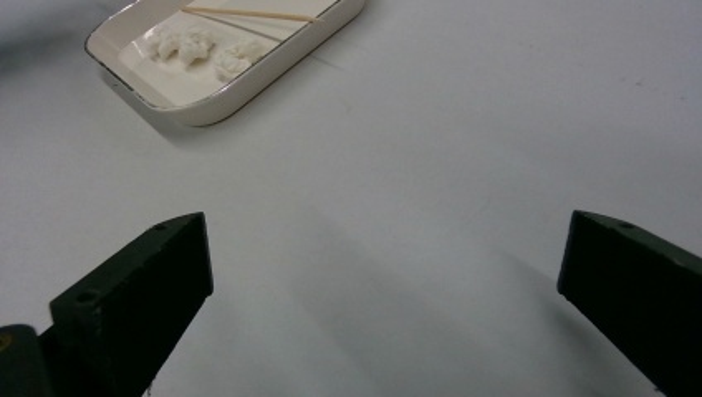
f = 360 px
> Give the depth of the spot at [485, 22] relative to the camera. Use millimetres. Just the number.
182
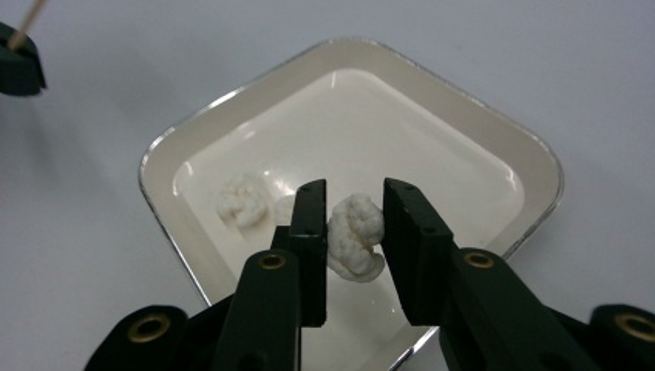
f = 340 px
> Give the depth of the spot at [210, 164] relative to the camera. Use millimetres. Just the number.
179
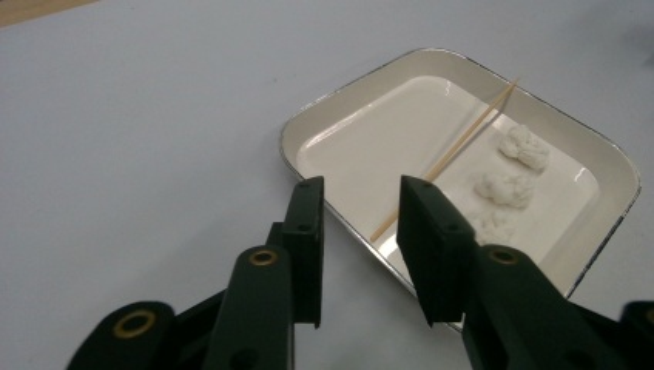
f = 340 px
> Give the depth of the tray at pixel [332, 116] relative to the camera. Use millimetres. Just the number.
203
